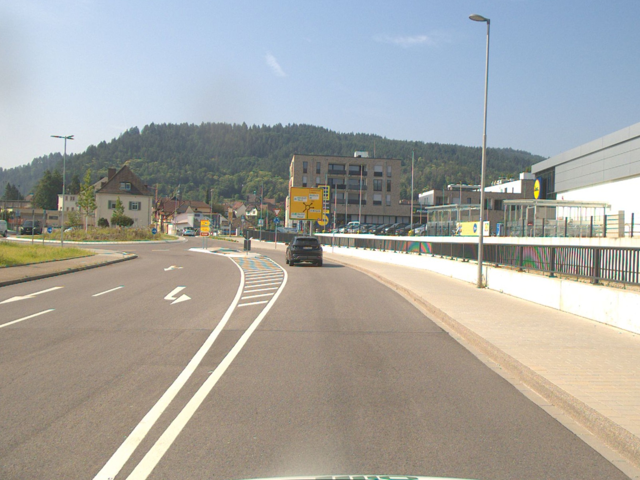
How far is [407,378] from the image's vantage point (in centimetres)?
721

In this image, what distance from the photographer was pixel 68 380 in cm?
682

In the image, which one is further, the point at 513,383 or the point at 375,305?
the point at 375,305

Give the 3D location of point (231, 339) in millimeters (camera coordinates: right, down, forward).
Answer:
(-1361, 1453, 9947)

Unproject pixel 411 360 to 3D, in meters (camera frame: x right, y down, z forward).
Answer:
(1.20, 1.49, 8.40)

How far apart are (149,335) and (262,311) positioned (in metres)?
3.64

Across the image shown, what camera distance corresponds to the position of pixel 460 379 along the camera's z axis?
7.21m

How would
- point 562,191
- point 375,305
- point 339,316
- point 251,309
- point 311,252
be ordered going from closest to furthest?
point 339,316 < point 251,309 < point 375,305 < point 311,252 < point 562,191

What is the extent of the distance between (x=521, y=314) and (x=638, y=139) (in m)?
31.3

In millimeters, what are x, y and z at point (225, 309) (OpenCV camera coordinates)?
(-2012, 1411, 13818)

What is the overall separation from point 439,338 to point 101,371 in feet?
17.2

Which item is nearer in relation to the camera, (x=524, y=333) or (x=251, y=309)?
(x=524, y=333)

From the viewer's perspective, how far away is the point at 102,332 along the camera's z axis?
1051 centimetres

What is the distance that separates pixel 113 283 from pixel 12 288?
3.22m

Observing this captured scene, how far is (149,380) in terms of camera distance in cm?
691

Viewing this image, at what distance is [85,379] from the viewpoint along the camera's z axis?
22.7 feet

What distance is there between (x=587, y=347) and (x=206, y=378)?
5136 millimetres

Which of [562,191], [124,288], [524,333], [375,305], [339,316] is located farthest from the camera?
[562,191]

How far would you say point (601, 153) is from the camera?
4456 cm

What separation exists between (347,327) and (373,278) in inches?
590

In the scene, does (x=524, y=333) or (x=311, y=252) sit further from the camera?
(x=311, y=252)

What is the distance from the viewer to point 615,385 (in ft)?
21.2

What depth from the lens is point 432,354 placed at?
8807 millimetres
